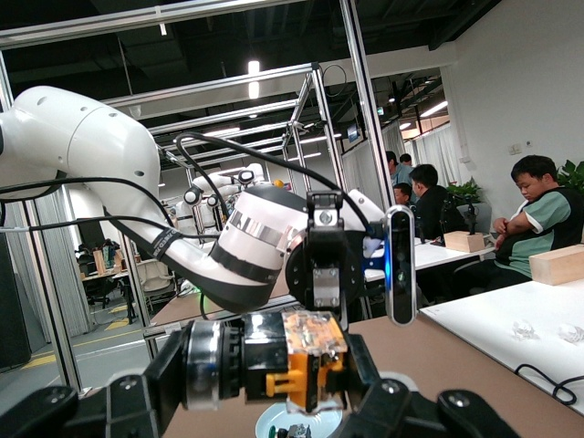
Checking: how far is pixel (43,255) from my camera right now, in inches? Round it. roughly 42 inches
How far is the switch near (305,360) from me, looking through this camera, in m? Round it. roughly 0.12 metres
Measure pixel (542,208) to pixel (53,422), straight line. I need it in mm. roughly 2330 millimetres
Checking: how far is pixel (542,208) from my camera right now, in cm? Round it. roughly 193 centimetres
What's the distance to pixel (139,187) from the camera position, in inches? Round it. roughly 17 inches
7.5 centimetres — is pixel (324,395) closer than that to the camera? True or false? false
